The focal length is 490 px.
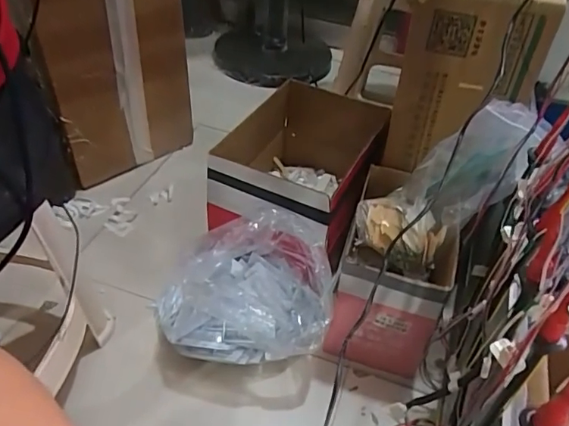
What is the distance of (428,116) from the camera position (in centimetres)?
89.7

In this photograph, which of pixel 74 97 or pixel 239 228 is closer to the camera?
pixel 239 228

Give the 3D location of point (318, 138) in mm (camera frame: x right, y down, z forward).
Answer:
(83, -179, 1188)

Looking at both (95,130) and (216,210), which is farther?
(95,130)

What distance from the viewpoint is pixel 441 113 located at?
34.67 inches

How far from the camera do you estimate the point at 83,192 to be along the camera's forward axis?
47.27 inches

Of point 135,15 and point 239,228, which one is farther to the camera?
point 135,15

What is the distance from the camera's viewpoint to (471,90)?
2.778 feet

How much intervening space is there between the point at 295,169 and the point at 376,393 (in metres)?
0.617

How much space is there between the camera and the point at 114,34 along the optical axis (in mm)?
1054

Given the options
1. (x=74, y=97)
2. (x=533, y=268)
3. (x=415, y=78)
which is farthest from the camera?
(x=74, y=97)

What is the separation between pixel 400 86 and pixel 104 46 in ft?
2.069

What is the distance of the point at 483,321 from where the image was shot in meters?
0.599

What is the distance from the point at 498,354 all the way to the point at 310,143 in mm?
826

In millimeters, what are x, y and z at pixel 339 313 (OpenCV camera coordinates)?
(94, 172, 840)

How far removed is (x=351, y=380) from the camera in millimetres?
892

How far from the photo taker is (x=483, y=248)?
0.919 metres

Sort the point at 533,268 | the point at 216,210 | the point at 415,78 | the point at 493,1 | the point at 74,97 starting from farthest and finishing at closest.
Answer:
the point at 74,97 → the point at 216,210 → the point at 415,78 → the point at 493,1 → the point at 533,268

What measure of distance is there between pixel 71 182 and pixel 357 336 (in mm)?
762

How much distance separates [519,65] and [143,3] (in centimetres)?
75.6

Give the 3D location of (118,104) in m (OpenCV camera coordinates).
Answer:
(-0.388, -0.254, 1.171)

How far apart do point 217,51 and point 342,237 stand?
111.1cm

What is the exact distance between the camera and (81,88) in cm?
114.1
